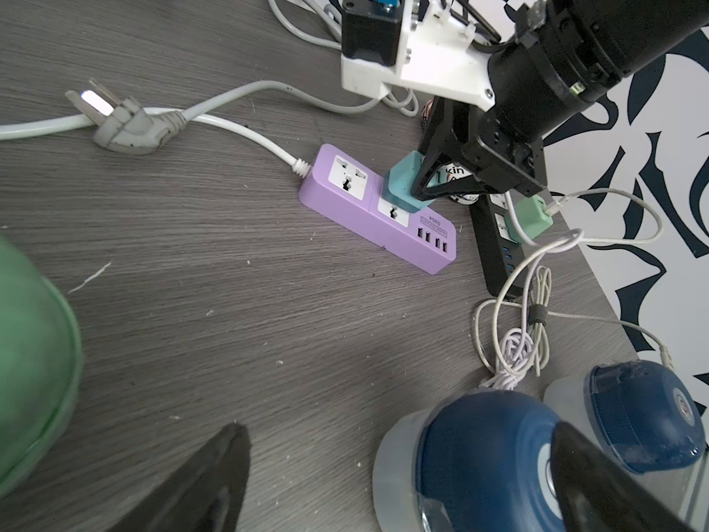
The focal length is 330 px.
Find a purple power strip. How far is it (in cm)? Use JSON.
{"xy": [339, 191], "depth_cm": 27.6}
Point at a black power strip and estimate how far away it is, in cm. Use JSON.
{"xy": [502, 252], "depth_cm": 38.8}
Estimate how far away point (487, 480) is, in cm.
15.1
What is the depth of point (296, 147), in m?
0.313
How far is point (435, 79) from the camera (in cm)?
18.5
